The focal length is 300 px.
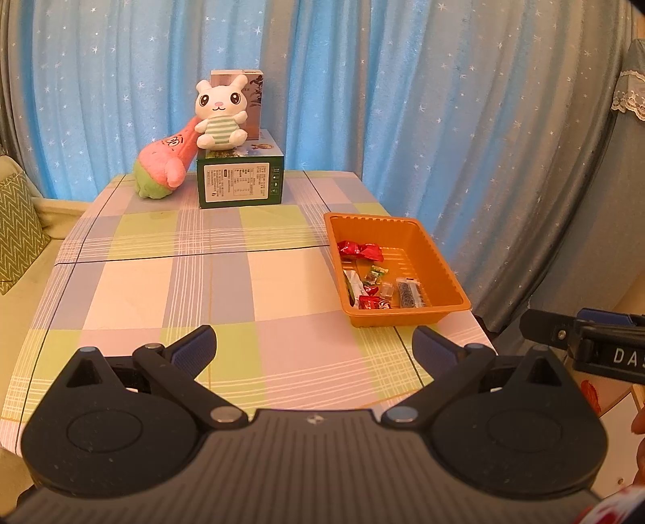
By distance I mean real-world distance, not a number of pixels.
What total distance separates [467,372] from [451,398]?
0.048ft

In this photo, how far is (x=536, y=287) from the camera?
1189 mm

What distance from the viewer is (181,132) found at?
0.704m

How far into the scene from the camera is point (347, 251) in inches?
22.39

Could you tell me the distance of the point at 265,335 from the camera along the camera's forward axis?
0.430 meters

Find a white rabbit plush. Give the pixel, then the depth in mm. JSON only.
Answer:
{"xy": [221, 113], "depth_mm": 603}

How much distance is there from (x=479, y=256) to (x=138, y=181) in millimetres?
1322

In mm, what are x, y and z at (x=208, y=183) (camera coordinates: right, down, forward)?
(-244, -164, 648)

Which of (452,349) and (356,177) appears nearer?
(452,349)

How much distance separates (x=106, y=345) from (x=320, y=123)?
909mm

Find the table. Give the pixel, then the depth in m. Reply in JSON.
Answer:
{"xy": [173, 282], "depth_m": 0.485}

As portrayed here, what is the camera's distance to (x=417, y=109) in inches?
34.76

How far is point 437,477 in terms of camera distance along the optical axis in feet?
0.130

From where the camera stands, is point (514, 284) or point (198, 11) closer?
point (198, 11)

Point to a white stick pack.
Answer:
(354, 284)

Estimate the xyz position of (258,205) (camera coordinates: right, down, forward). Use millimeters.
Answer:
(-137, -120, 720)

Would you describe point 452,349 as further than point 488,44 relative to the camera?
No

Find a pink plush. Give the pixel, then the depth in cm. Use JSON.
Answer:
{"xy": [165, 163], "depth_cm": 64.7}

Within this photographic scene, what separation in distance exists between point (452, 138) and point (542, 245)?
2.250ft

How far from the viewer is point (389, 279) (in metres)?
0.564

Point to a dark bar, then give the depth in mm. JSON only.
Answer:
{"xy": [410, 293], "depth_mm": 503}

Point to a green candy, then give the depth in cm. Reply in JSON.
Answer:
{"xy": [375, 276], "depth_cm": 53.6}

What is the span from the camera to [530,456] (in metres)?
0.037
